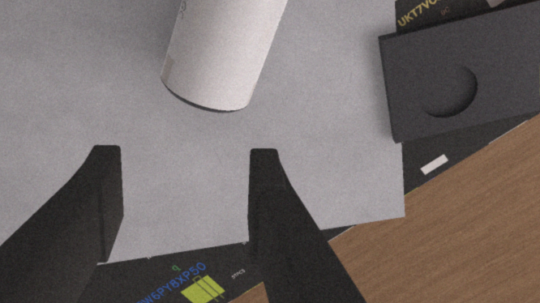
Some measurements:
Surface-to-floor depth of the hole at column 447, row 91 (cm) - 0.6 cm
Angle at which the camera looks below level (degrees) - 59°
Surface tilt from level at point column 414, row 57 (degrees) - 0°
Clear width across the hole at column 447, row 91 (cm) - 5.1 cm
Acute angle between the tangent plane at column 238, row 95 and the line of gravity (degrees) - 52°
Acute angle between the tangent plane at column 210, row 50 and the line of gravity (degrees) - 76°
